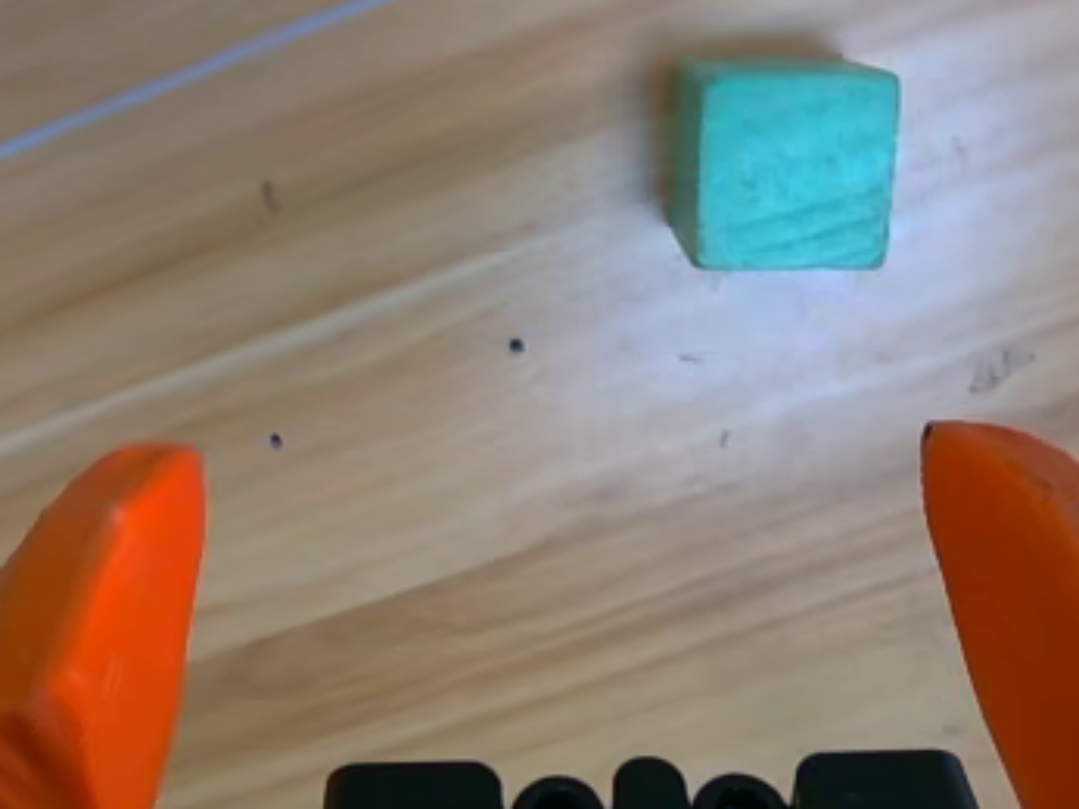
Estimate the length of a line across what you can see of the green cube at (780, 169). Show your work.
Actual span ≈ 4.2 cm
Edge pixels: (780, 60), (780, 269)
Span in pixels = 269 − 60 = 209 px
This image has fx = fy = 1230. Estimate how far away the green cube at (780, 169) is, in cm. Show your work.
Depth = focal length × actual span / span in pixels = 1230 × 4.2 / 209 = 24.7 cm
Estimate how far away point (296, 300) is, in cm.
30.4
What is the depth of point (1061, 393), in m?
0.31
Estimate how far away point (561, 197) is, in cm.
29.4
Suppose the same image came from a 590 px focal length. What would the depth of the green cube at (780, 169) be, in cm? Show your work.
Depth = focal length × actual span / span in pixels = 590 × 4.2 / 209 = 11.9 cm
